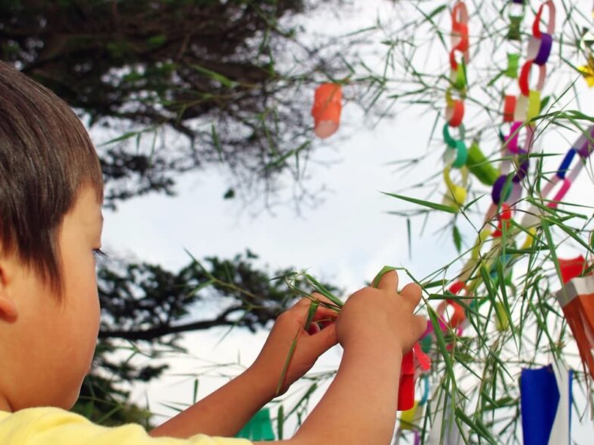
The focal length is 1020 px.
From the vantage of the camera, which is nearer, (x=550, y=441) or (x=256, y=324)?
(x=550, y=441)

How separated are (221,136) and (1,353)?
516cm

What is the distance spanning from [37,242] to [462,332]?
0.85 metres

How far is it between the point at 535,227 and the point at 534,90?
572mm

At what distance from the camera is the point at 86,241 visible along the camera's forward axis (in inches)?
32.8

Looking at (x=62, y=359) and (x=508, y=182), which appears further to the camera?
(x=508, y=182)

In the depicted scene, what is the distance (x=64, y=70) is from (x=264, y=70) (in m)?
1.06

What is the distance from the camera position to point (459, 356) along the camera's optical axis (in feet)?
3.72

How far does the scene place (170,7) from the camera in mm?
5057

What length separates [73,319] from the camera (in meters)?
0.81

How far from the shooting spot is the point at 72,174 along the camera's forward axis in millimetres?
832

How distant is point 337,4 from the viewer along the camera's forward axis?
590cm

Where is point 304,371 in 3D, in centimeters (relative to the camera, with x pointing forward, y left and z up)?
(96, -1, -14)

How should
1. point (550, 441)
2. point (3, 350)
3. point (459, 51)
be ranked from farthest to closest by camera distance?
point (459, 51), point (550, 441), point (3, 350)

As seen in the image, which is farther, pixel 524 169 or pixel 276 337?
pixel 524 169

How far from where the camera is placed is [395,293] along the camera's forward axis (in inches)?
32.2

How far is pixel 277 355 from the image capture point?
3.14 feet

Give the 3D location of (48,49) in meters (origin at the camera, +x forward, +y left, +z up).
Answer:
(5.15, 1.25, 0.88)

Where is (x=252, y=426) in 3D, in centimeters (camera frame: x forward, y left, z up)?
(122, 5, -24)

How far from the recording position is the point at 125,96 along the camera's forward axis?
5.21 m

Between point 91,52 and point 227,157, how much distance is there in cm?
112

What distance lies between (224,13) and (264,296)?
4.73 ft

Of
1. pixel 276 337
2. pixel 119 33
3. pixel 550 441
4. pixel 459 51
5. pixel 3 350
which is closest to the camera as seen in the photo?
pixel 3 350
